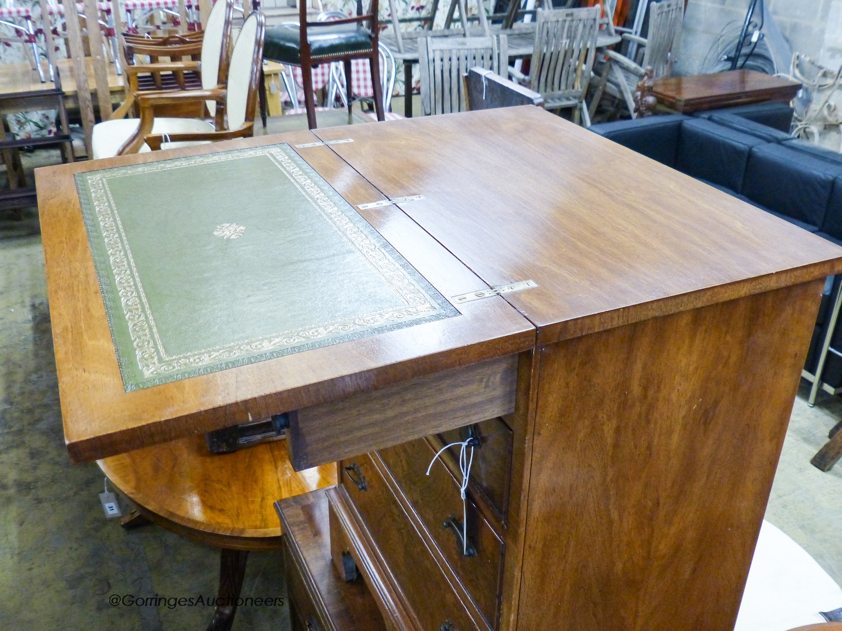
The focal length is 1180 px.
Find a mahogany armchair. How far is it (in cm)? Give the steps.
Location: (194, 129)
Endpoints: (94, 157), (261, 65)
Size in the image = √((261 - 94)² + (157 - 65)²) = 191 px
Actual size ≈ 72.0 cm
Distance from the camera = focal length · actual size / size in the image = 1180 · 72.0 / 191 = 444.8 cm
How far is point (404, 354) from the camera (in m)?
2.063
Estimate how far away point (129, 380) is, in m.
2.036
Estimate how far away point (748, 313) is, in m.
2.263
